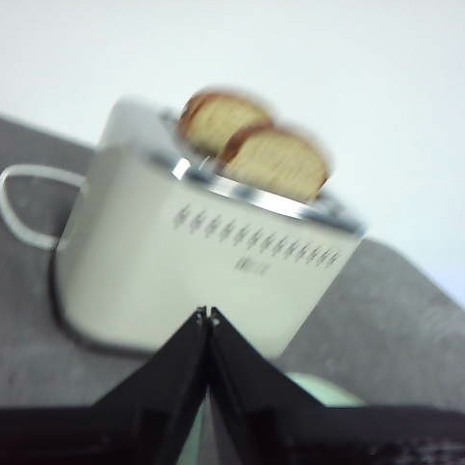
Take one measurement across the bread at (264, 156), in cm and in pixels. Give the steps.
Actual span: about 9.4 cm
Endpoints: (226, 144), (328, 177)
Apparent span = sqrt((328 - 226)^2 + (177 - 144)^2) = 107 px
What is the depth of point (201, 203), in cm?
32.2
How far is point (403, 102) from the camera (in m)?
0.966
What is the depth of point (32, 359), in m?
0.346
